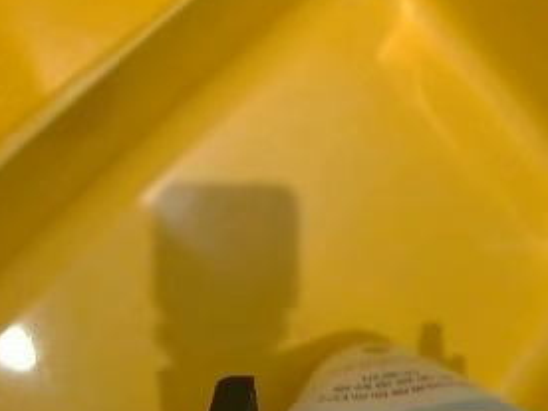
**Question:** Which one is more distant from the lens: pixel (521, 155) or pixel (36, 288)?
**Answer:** pixel (521, 155)

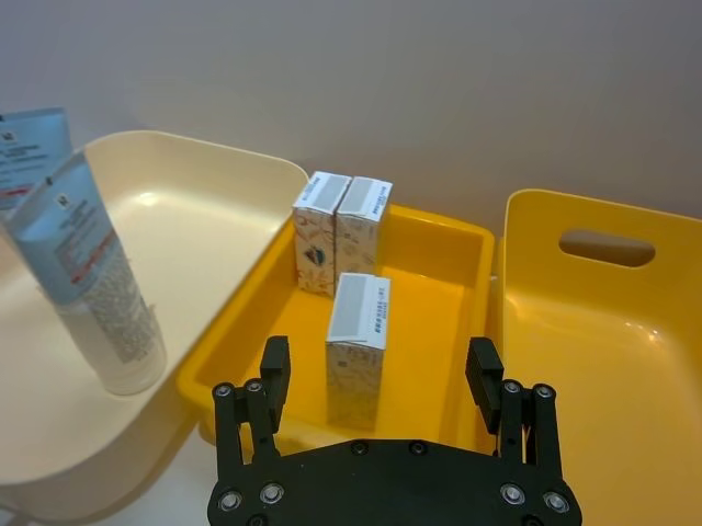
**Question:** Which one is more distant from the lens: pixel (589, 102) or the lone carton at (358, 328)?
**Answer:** pixel (589, 102)

